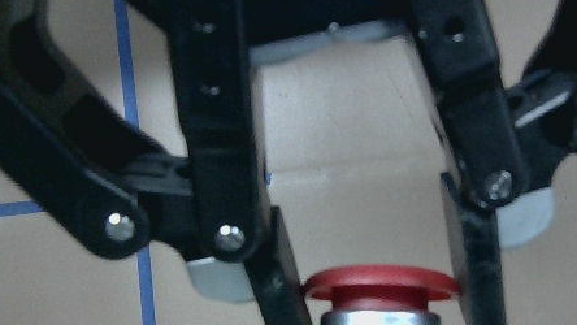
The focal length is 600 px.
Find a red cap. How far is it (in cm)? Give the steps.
Position in the image: (354, 287)
Edges: (381, 265), (381, 310)
Size in pixels = 310 - 265 = 45 px
Actual size ≈ 1.0 cm
Depth = focal length · actual size / size in pixels = 600 · 1.0 / 45 = 13.3 cm
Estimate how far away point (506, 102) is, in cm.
10.4
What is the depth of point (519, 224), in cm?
11.9
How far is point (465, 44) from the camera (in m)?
0.096
